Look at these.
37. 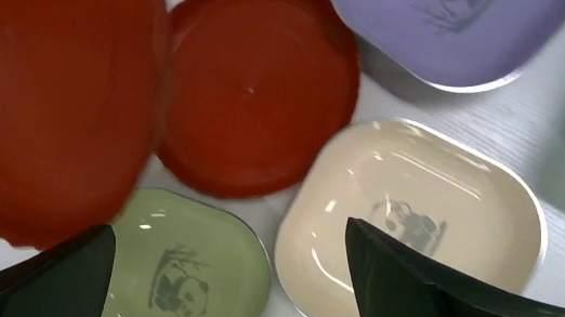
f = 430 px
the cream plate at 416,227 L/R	right
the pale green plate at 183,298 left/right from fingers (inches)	left 1.7
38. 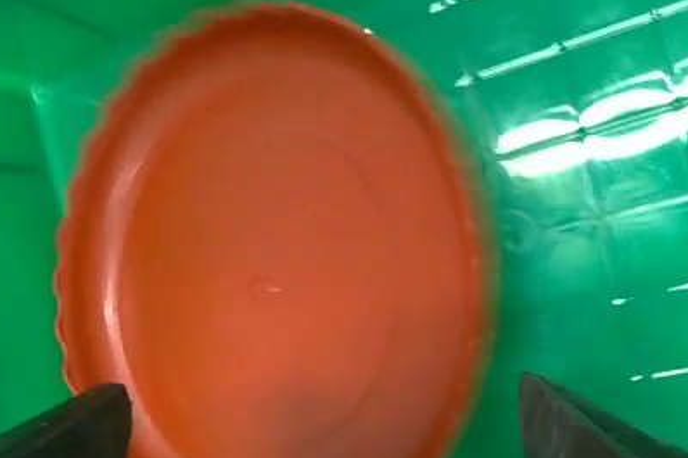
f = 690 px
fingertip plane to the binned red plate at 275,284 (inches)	2.9
